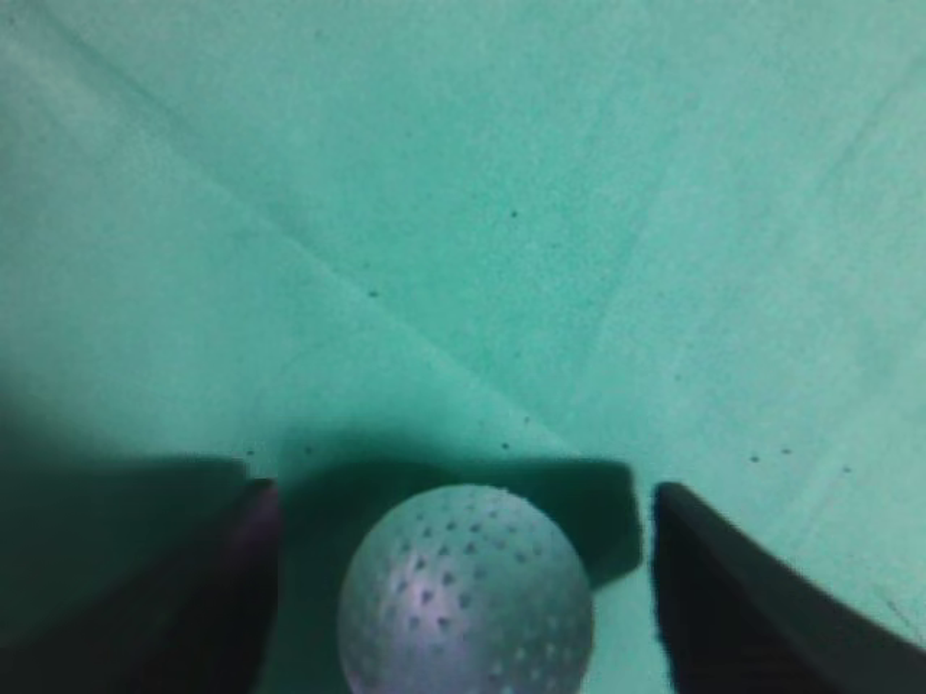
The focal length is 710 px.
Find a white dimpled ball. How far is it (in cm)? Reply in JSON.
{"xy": [468, 593], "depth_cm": 10.6}
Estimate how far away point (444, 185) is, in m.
0.13
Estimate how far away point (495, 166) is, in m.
0.13
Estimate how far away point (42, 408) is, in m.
0.14
